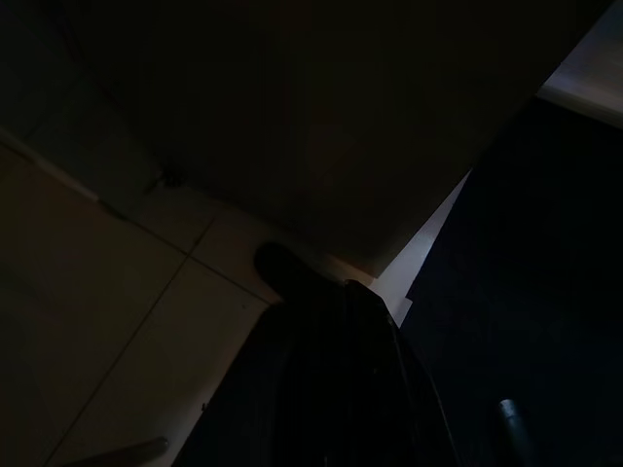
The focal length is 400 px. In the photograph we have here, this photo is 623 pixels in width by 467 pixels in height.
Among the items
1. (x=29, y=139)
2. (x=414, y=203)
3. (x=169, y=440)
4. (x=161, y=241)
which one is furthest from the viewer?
(x=161, y=241)

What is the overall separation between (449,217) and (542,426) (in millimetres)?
384

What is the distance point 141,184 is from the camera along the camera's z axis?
75.2cm

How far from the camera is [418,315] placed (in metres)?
0.70

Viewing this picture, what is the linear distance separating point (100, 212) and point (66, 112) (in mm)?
263

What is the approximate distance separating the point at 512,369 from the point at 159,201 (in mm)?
706

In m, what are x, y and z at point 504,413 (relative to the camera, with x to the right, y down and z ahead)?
(0.313, 0.297, 0.654)

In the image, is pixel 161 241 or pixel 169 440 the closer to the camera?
pixel 169 440

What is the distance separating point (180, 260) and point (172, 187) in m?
0.15

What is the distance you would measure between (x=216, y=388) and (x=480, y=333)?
461mm

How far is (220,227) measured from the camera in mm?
746

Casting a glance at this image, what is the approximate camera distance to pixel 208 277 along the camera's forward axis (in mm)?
716

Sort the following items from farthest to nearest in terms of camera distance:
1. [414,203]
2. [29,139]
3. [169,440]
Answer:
[169,440]
[29,139]
[414,203]

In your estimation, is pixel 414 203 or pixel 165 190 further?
pixel 165 190

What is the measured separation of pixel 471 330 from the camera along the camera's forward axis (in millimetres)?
694

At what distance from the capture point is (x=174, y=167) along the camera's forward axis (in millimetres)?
745

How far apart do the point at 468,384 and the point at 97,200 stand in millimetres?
709

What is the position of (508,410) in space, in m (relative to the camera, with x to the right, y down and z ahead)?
(0.320, 0.293, 0.656)

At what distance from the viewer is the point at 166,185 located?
774mm

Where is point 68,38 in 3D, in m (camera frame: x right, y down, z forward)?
(-0.299, -0.236, 0.478)

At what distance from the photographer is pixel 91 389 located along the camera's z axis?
656mm

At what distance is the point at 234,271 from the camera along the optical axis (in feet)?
2.36
